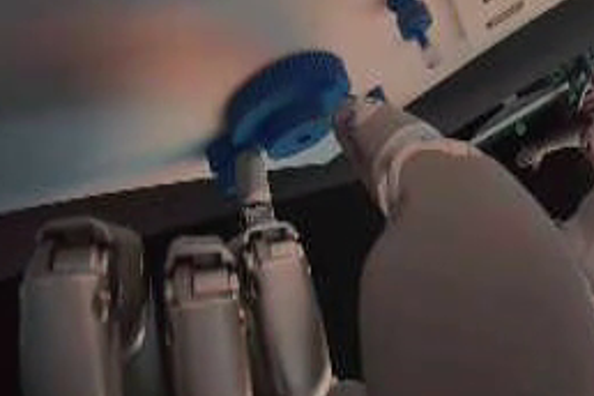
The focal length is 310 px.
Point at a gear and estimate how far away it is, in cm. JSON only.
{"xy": [282, 100], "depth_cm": 12.5}
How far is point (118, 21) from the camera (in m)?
0.06
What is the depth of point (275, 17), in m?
0.10
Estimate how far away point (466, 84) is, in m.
0.30
